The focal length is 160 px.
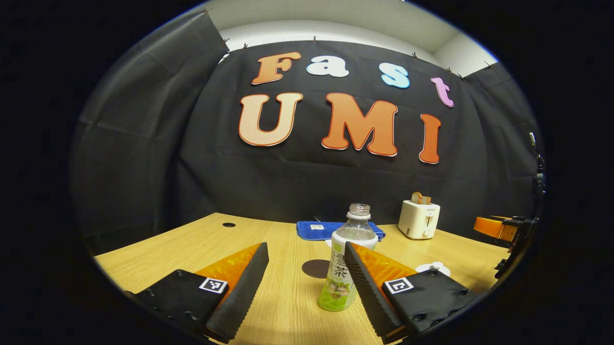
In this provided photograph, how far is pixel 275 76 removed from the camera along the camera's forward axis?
668mm

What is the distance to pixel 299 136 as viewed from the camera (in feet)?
2.054

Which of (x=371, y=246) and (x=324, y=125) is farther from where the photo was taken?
(x=324, y=125)

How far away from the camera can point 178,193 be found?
597 millimetres

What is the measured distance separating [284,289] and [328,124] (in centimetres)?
63.3

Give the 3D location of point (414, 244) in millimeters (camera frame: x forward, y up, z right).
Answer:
(393, -270, 361)

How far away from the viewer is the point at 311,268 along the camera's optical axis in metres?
0.289

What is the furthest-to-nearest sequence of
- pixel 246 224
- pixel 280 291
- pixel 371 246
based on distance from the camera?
pixel 246 224 > pixel 280 291 > pixel 371 246

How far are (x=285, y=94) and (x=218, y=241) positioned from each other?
0.693m

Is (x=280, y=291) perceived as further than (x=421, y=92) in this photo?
No

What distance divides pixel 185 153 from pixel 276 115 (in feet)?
1.602

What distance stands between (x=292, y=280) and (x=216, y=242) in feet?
0.838

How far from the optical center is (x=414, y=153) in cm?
63.3

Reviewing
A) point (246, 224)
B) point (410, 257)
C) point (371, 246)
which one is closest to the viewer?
point (371, 246)

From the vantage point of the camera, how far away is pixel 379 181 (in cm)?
63.5

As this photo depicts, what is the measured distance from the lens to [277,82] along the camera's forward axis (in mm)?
651

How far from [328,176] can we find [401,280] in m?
0.571

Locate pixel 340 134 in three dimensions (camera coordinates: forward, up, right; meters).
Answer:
(0.619, 0.175, 0.134)

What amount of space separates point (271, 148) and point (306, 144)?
0.466 ft

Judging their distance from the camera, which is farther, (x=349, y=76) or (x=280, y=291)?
(x=349, y=76)

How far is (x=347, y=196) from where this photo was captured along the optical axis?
2.093ft

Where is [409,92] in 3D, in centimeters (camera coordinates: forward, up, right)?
(63.1, 49.6, 55.2)

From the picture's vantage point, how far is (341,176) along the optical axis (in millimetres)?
630
